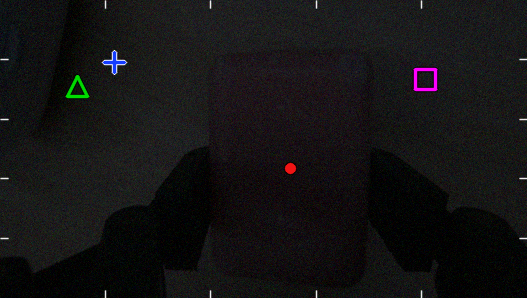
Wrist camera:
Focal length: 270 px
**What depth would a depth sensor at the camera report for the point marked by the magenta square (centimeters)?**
12.0 cm.

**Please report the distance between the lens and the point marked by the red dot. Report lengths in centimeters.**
8.1 cm.

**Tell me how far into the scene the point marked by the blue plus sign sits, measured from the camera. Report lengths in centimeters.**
15.0 cm.

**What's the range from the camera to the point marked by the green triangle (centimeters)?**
15.6 cm.

